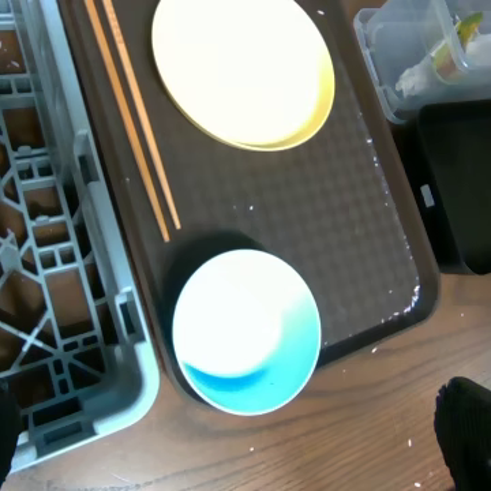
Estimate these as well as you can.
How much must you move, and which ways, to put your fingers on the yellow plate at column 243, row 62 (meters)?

0.021 meters right, 0.044 meters up and 0.388 meters forward

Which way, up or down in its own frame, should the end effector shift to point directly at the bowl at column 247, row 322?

down

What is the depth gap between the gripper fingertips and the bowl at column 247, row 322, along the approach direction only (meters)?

0.233 meters

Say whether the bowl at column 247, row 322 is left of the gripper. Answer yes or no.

no

